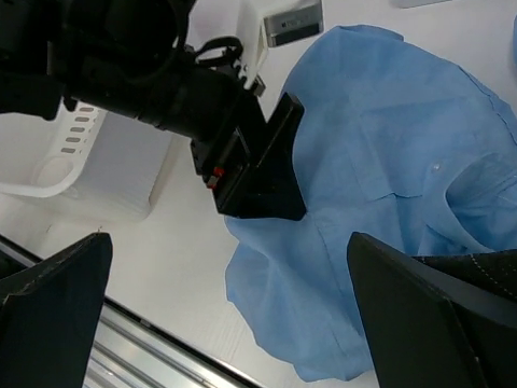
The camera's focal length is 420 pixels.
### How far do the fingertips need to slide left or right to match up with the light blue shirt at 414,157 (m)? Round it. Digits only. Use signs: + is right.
0.16

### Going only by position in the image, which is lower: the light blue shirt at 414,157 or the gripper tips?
the gripper tips

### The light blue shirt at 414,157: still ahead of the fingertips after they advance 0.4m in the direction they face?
nope

